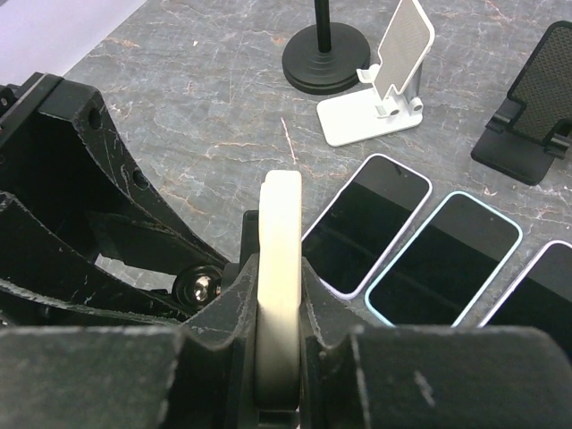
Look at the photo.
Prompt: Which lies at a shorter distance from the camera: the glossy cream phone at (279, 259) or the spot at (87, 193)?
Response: The glossy cream phone at (279, 259), it seems.

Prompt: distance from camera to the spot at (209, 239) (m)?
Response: Its depth is about 0.378 meters.

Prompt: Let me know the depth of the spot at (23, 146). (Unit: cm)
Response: About 11.0 centimeters from the camera.

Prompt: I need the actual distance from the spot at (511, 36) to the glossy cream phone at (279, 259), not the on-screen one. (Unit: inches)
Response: Looks like 18.9 inches.

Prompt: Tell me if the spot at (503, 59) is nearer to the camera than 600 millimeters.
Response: Yes

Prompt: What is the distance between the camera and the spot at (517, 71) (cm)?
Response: About 40.0 centimeters from the camera.

